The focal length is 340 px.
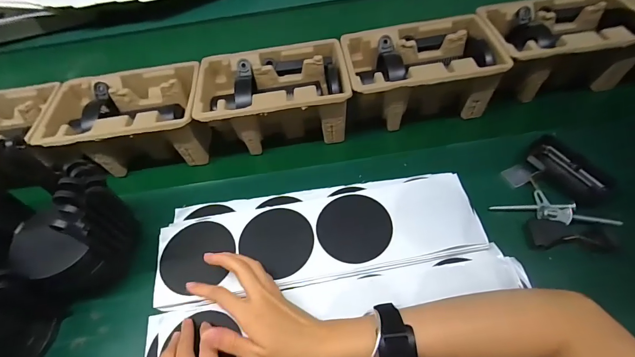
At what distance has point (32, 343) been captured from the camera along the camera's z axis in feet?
1.29

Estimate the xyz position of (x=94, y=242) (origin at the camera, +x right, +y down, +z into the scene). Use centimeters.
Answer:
(-25.1, 7.2, 38.2)

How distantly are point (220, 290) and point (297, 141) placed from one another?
0.984ft

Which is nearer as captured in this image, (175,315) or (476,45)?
(175,315)

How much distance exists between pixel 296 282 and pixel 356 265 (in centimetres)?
7.4

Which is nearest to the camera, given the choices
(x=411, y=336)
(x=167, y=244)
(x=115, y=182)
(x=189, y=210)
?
(x=411, y=336)

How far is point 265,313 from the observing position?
32.9cm

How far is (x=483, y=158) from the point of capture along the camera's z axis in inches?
19.92

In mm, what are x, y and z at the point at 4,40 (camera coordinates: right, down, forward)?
(-778, -343, 845)

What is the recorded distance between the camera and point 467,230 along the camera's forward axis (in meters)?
0.41

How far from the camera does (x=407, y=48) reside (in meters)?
0.53

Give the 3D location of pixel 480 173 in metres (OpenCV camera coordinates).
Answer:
(0.248, -0.007, 0.510)

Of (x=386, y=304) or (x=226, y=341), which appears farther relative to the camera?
(x=386, y=304)

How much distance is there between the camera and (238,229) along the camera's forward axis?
447mm

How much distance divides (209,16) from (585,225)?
37.49 inches

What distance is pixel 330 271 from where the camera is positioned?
406 mm

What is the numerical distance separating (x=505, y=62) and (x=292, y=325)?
1.433 feet

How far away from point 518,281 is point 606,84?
0.41m

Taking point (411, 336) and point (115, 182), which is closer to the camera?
point (411, 336)

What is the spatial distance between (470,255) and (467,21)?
37.2 cm

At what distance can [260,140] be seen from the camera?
54.9cm

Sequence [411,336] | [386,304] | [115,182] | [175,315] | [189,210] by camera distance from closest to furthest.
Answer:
[411,336]
[386,304]
[175,315]
[189,210]
[115,182]

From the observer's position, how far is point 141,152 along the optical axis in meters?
0.56
